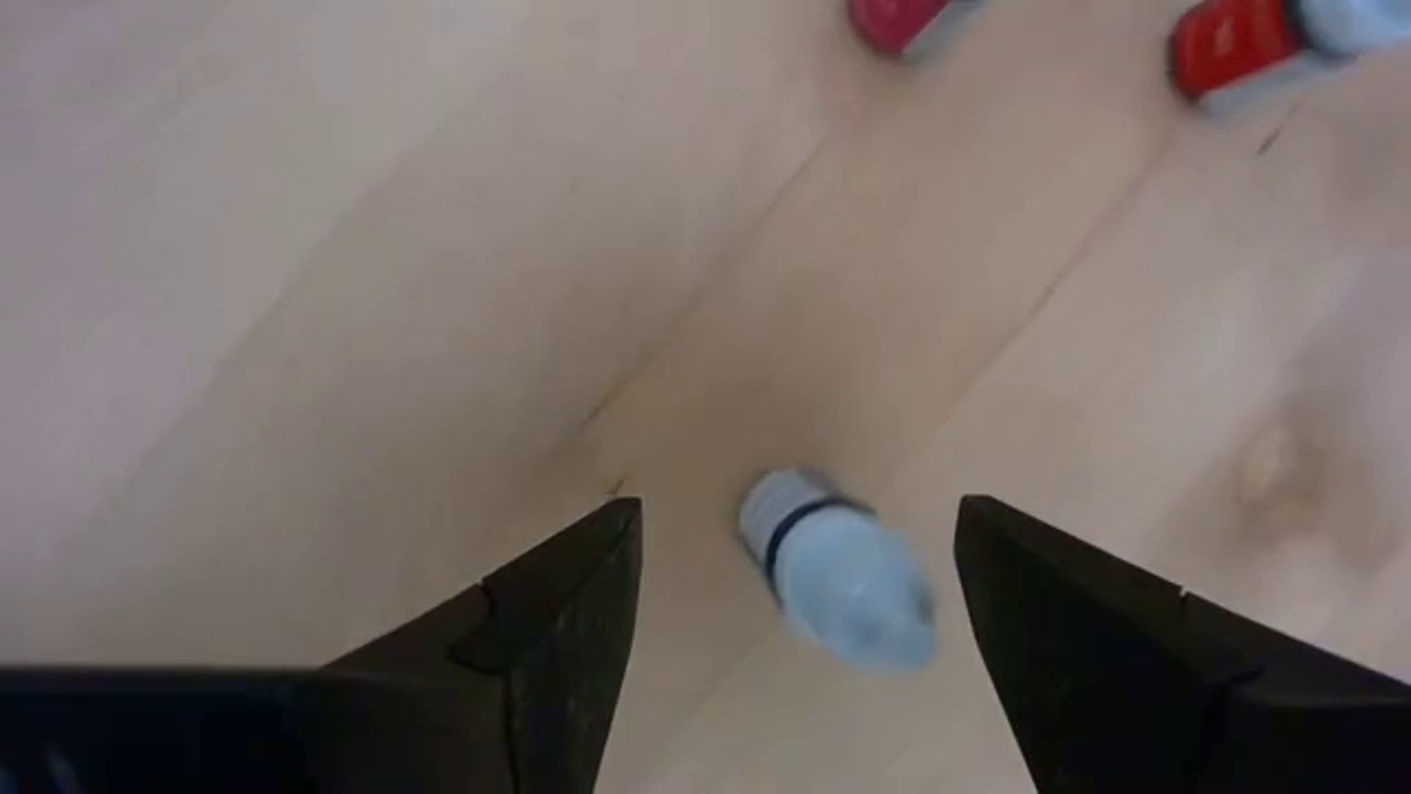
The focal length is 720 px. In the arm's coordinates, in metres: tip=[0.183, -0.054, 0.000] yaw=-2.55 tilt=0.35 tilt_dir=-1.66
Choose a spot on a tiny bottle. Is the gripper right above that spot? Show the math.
Tiny bottle: at (849, 583)
Going straight down, the gripper lands at: (777, 529)
Error right in the picture: about 0.002 m
Error up in the picture: about -0.001 m
Picture right, in the arm's axes = (cos(yaw), sin(yaw)) = (cos(-2.55), sin(-2.55)) = (-0.830, -0.558)
Picture up, in the arm's axes = (-sin(yaw), cos(yaw)) = (0.558, -0.830)
Move = error right * picture right + error up * picture up = 0.002 * (-0.830, -0.558) + (-0.001) * (0.558, -0.830) = (-0.002, 0.000) m
Goal = tip + move = (0.183, -0.054) + (-0.002, 0.000) = (0.181, -0.054) m
Distance to move = sqrt((-0.002)^2 + 0.000^2) = 0.002 m
Lined up (within 0.02 m)? 0.002 < 0.02, so yes
